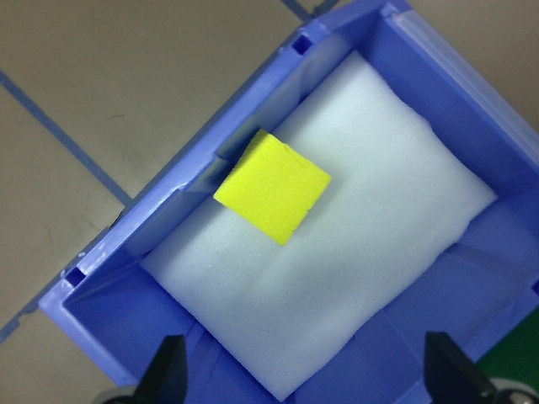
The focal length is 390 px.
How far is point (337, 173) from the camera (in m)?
0.314
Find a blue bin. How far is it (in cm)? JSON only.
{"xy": [94, 294], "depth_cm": 23.3}
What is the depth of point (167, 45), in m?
0.351
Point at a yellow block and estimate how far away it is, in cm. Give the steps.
Location: (274, 185)
Edges: (238, 162), (307, 211)
Apparent span = √((307 - 238)² + (211 - 162)²) = 85 px
Physical span ≈ 5.5 cm
Distance = focal length × physical span / apparent span = 390 × 5.5 / 85 = 25.2 cm
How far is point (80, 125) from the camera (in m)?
0.353
